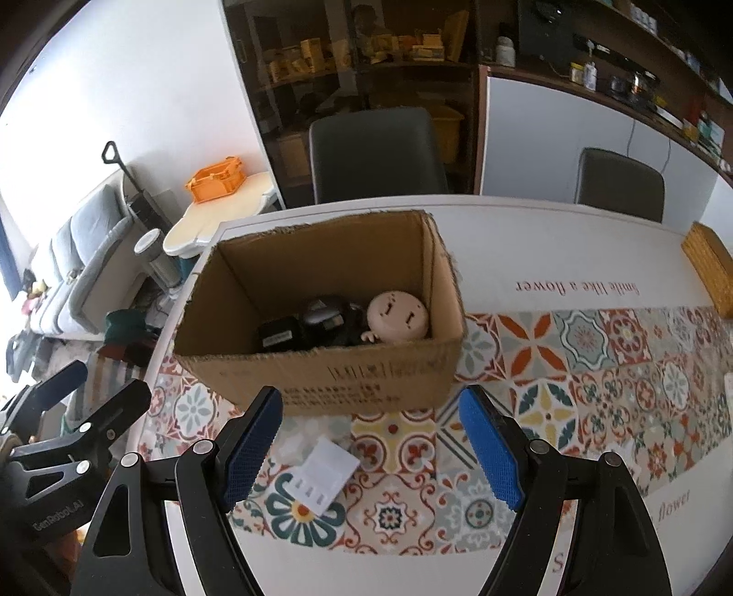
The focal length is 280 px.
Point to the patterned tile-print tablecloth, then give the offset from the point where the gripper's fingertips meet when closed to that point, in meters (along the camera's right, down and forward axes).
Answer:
(573, 366), offset (0.259, 0.029, 0.163)

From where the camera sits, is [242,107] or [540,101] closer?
[540,101]

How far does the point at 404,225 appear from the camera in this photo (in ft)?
0.879

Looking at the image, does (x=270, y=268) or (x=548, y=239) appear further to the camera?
(x=548, y=239)

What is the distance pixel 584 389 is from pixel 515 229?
30.9 centimetres

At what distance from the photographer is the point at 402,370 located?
0.197 m

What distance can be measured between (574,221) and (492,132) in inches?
20.18

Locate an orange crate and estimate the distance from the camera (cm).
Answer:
(216, 178), 113.9 cm

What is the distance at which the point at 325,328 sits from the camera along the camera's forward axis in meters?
0.316

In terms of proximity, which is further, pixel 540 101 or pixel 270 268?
pixel 540 101

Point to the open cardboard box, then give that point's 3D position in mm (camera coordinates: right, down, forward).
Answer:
(347,381), at (-18, 50, 212)

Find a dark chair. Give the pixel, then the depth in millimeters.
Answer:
(378, 153), 729 millimeters

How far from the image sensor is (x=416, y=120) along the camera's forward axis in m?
0.671

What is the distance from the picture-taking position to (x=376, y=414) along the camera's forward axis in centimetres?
30.0

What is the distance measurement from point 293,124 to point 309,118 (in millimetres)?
67

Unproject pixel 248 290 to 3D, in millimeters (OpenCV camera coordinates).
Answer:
(-156, -32, 334)

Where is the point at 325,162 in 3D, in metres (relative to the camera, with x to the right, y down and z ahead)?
(-0.136, -0.453, 0.742)

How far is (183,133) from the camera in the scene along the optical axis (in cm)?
108.5

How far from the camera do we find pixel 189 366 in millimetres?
198

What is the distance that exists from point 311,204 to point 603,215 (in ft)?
3.788

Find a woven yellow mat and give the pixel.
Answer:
(708, 265)

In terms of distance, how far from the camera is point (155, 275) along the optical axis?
123.3 cm
